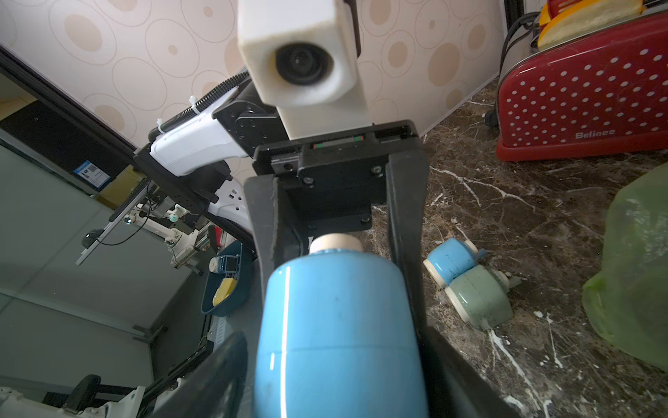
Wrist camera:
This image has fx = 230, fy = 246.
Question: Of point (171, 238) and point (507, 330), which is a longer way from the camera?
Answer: point (171, 238)

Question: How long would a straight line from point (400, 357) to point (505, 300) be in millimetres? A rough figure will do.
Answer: 331

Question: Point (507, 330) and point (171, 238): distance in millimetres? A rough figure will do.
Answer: 1389

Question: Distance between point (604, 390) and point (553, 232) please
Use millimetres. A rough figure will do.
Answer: 201

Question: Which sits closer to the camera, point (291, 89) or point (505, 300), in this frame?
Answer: point (291, 89)

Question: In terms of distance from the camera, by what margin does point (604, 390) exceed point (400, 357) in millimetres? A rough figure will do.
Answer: 198

